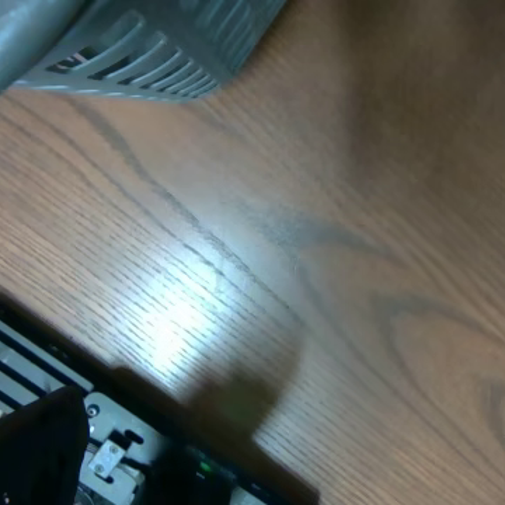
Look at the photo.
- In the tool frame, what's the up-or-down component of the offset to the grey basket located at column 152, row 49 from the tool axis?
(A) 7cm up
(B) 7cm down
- A
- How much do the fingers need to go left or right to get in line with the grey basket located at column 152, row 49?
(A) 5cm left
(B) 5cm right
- A
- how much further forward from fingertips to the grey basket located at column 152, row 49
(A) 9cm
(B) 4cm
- A
